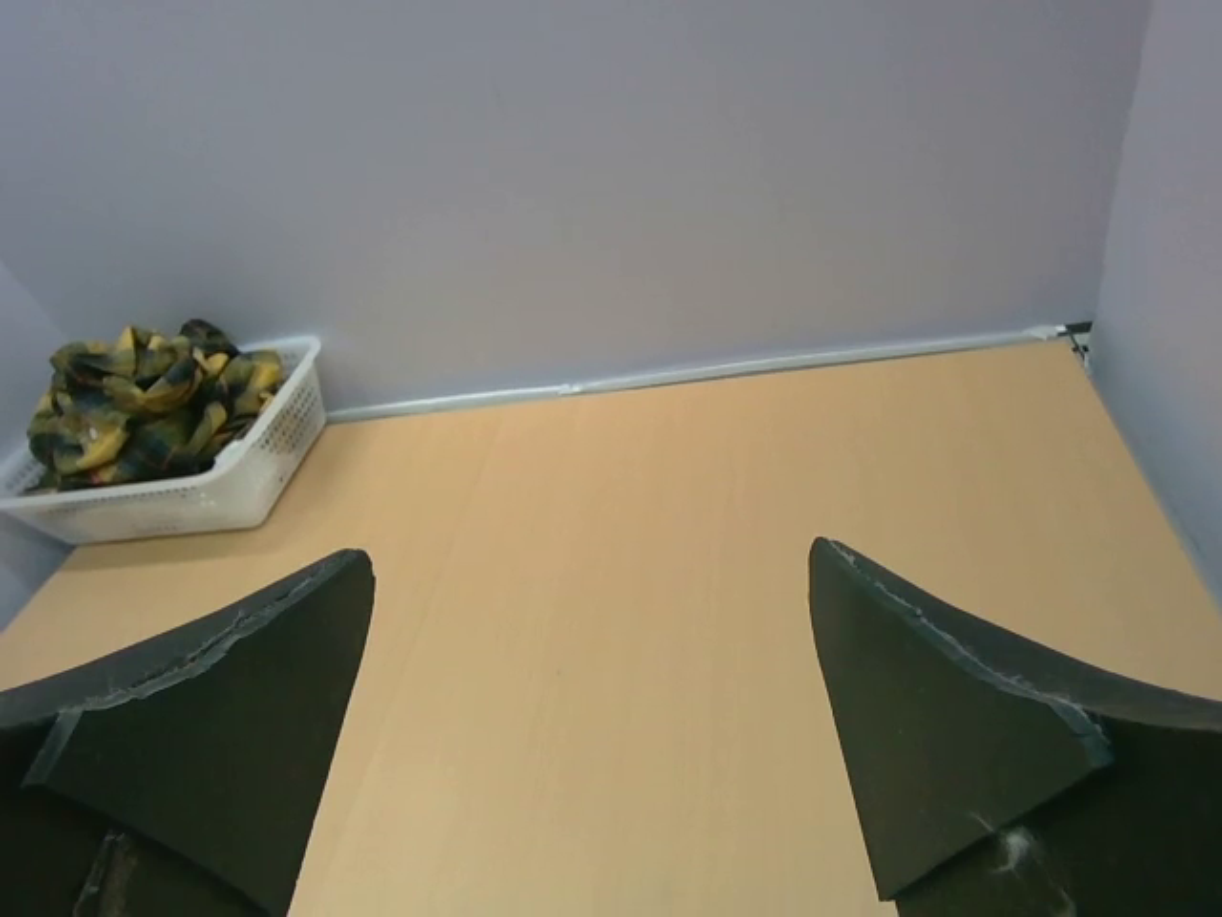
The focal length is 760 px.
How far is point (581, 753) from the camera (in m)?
0.53
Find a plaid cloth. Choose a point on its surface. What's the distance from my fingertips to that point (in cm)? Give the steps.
Where the fingertips would meet: at (588, 562), depth ~ 14.9 cm
Plaid cloth: at (146, 405), depth ~ 76.7 cm
Ahead = object depth - fingertip depth = 76.7 - 14.9 = 61.8 cm
Right of the fingertips ~ -47.5 cm
Down from the fingertips ~ -7.9 cm
Distance = sqrt(ahead**2 + right**2 + down**2) = sqrt(61.8**2 + (-47.5)**2 + (-7.9)**2) = 78.3 cm
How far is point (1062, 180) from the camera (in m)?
0.67
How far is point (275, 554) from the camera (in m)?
0.77
